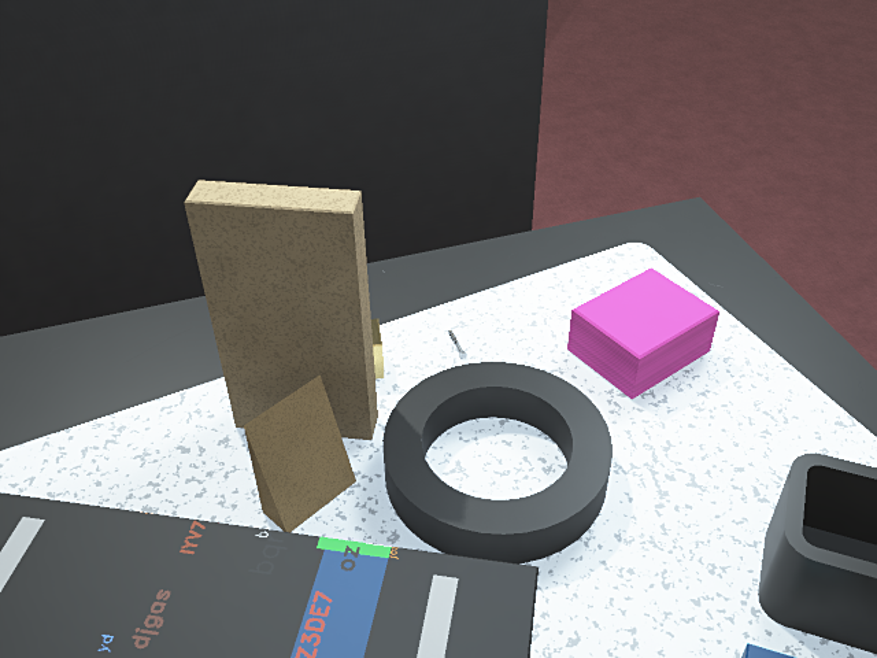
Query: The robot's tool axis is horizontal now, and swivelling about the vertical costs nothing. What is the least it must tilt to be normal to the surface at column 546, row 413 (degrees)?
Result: 0
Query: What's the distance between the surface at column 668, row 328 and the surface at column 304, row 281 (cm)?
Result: 20.9
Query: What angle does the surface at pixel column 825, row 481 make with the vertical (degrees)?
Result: 0
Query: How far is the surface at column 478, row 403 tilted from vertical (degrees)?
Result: 0
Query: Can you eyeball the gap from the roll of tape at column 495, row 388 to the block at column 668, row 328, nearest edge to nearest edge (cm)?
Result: 3.5
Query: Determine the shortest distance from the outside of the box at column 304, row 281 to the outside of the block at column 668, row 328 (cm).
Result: 12.2
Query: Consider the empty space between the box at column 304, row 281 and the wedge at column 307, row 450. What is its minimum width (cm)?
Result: 1.6
